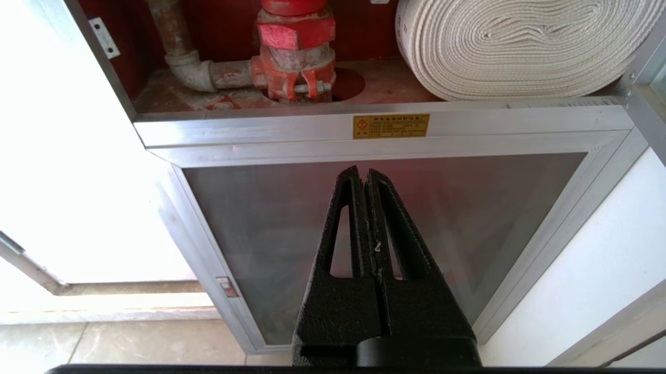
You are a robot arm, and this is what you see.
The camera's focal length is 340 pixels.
- lens-to-point at (292, 281) distance (metres): 0.695
- d_depth(the point at (257, 280), the point at (645, 309)) (metres): 0.213
- farther one between the point at (93, 278) and the point at (212, 165): point at (93, 278)
